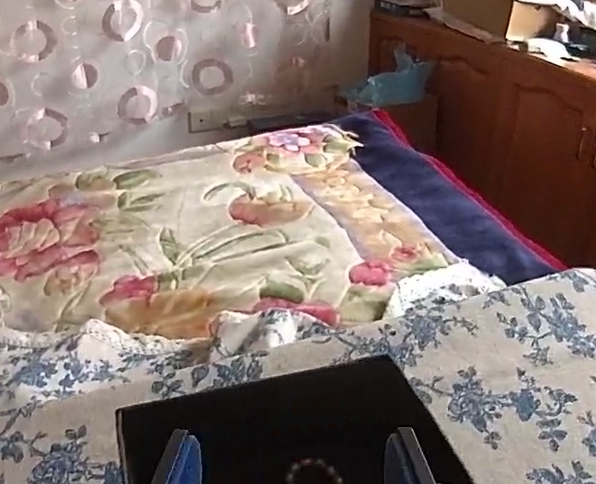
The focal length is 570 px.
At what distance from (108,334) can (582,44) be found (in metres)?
1.63

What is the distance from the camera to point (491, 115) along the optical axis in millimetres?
1693

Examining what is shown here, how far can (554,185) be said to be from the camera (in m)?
1.51

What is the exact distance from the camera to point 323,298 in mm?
857

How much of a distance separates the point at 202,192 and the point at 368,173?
375mm

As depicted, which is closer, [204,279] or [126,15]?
[204,279]

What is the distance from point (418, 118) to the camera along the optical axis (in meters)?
1.87

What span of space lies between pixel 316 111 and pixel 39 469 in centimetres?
203.3

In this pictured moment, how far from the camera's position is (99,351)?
2.290ft

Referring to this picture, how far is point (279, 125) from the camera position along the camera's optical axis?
6.880ft

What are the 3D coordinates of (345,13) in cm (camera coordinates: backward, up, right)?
(-210.0, 90.5, 18.4)

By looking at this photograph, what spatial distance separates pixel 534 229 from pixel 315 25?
3.643 feet

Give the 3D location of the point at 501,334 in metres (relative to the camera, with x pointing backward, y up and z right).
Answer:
(-0.358, -0.060, 0.136)

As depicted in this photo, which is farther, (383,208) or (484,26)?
(484,26)

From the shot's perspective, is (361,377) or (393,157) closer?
(361,377)

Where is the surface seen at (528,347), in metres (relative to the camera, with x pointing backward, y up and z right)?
(-0.346, -0.067, 0.152)

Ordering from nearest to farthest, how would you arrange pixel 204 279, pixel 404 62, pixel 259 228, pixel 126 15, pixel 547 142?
pixel 204 279
pixel 259 228
pixel 547 142
pixel 126 15
pixel 404 62

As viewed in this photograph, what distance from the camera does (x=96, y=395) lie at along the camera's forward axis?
0.997ft

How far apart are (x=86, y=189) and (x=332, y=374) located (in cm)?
106.2

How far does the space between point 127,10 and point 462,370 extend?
1.83 m

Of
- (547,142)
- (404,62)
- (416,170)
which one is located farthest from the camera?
(404,62)

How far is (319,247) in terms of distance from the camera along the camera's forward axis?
987 millimetres

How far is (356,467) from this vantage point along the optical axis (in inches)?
10.29
